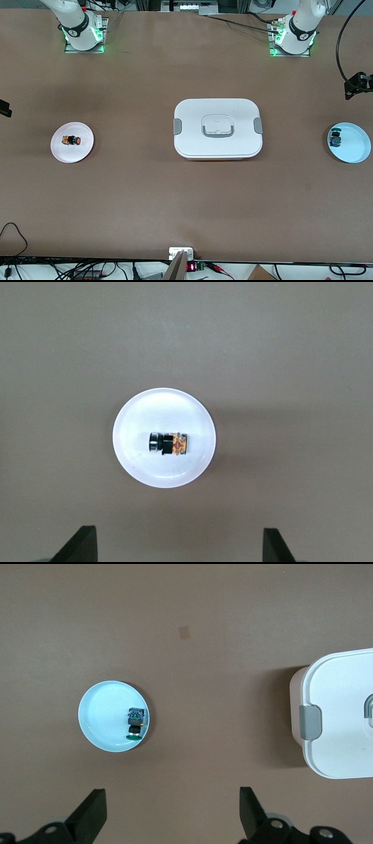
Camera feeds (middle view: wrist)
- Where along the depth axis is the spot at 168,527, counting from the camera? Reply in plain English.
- About 56.1 cm.
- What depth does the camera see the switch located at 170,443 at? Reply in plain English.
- 50.1 cm.
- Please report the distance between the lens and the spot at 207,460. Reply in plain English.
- Roughly 51.8 cm from the viewpoint.
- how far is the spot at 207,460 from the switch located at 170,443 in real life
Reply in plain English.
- My estimate is 7.6 cm.
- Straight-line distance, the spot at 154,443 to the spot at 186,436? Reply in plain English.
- It's about 5.9 cm.
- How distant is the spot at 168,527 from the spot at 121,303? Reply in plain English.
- ~42.4 cm
